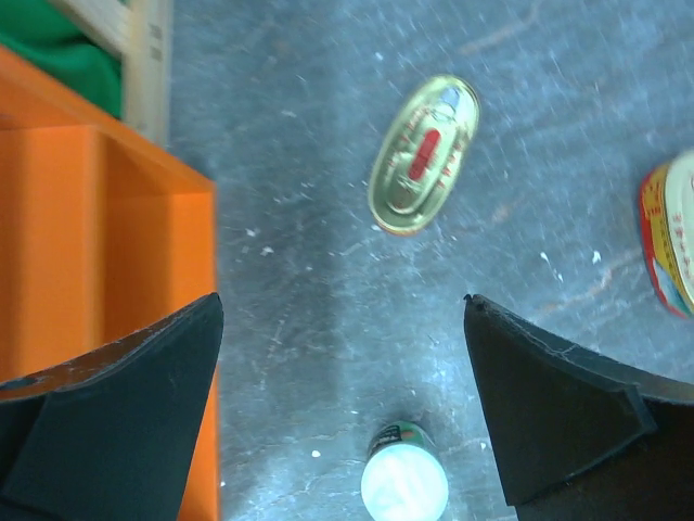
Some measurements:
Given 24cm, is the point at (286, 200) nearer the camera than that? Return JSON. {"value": false}
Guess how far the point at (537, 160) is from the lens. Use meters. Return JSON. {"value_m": 0.407}
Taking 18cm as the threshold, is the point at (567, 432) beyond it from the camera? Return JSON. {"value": false}
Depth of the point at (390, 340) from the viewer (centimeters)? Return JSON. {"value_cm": 40.7}
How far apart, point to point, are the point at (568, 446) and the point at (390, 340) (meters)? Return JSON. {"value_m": 0.328}
